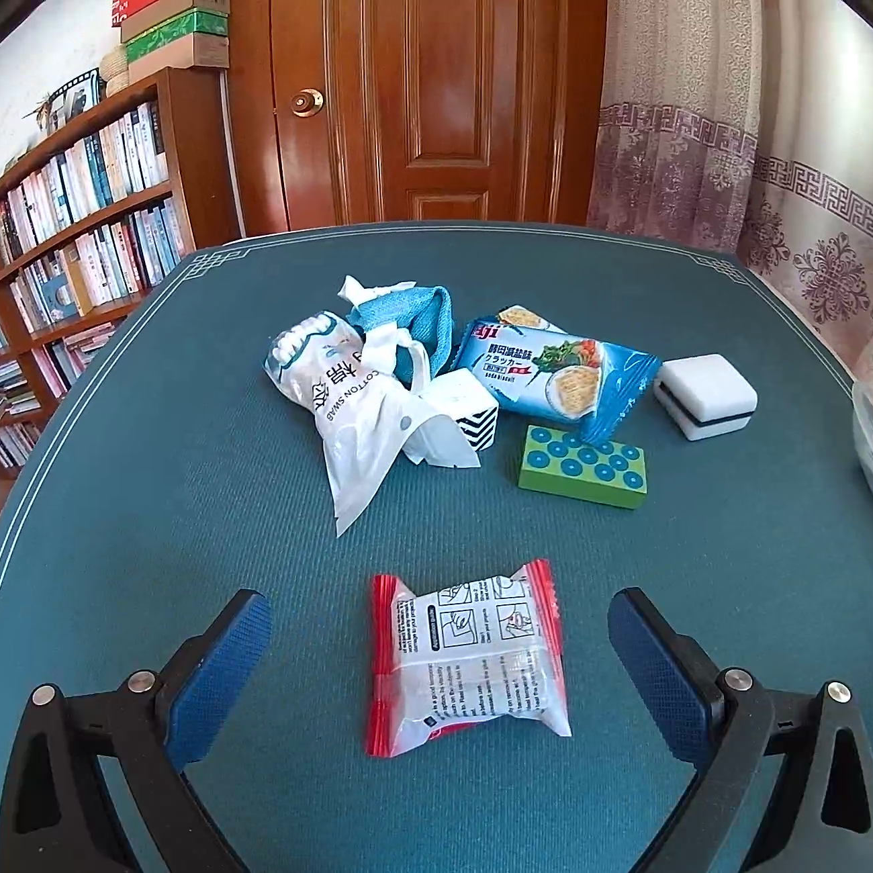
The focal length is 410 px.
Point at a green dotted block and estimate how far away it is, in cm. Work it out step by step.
Position in the image: (584, 467)
Endpoints: (579, 500), (589, 446)
Apparent size = √((589 - 579)² + (500 - 446)²) = 55 px
Actual size ≈ 2.6 cm
Distance from the camera = focal length · actual size / apparent size = 410 · 2.6 / 55 = 19.4 cm
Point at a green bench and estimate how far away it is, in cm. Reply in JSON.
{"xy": [171, 571], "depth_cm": 16.1}
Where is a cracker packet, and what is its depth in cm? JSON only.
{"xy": [557, 380], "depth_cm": 19.3}
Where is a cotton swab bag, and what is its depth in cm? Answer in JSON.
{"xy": [346, 403], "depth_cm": 17.0}
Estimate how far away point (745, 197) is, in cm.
37.5
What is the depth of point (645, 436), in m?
0.21
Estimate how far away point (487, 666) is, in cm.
11.7
